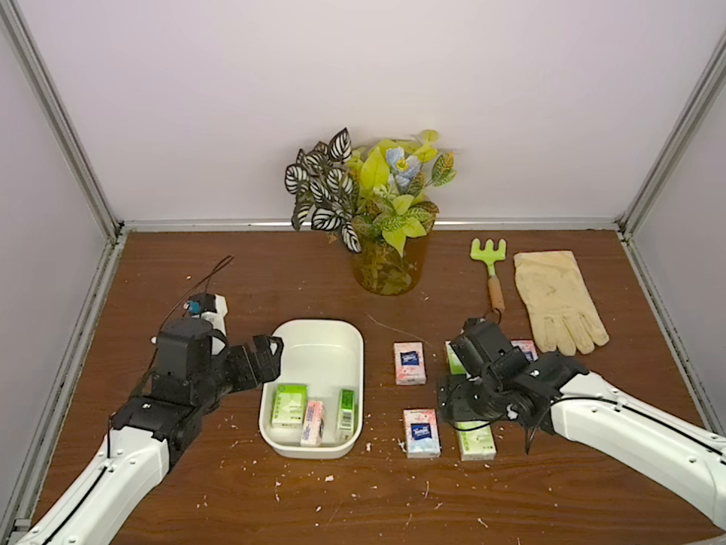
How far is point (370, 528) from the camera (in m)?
0.830
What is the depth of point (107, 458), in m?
0.540
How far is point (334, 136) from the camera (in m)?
0.976
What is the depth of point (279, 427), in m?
0.914
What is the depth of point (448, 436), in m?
0.917
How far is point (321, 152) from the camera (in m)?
0.982
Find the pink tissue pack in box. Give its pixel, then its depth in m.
(423, 437), 0.891 m
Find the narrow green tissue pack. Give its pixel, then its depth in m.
(346, 427), 0.870 m
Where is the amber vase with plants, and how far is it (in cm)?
(377, 193), 98.2 cm
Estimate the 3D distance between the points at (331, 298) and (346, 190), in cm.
25.0
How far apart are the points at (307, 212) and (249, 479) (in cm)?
45.6
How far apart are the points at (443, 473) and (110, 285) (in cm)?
76.2
